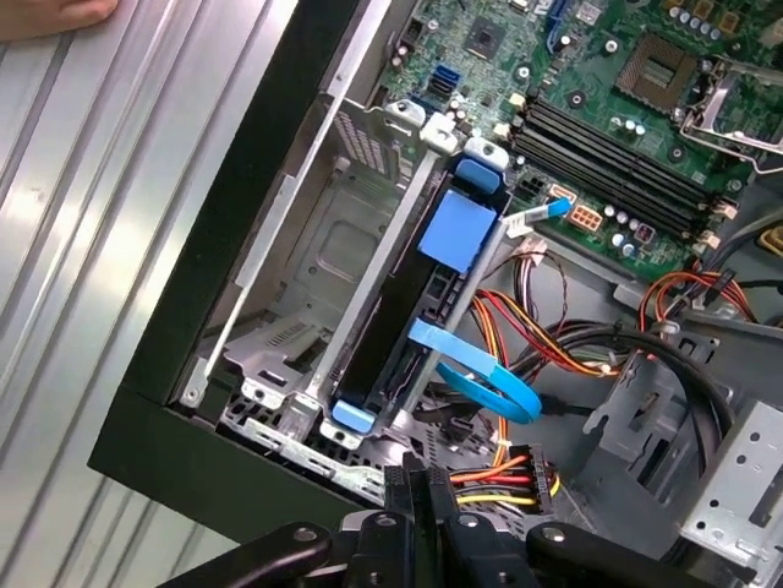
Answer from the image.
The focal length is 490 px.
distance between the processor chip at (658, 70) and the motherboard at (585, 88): 5 cm
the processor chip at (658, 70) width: 4 cm
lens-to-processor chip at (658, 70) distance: 31 cm
